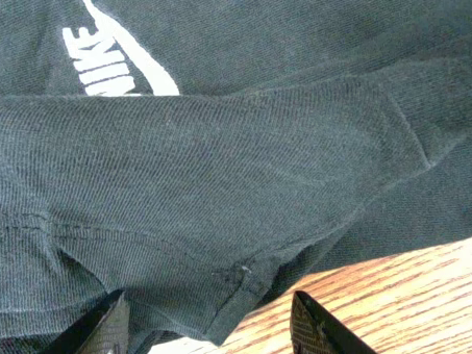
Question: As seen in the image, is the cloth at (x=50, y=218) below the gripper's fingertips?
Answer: no

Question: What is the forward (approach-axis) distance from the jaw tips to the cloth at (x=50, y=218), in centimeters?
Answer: 0.6 centimeters

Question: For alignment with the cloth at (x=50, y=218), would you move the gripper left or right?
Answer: left

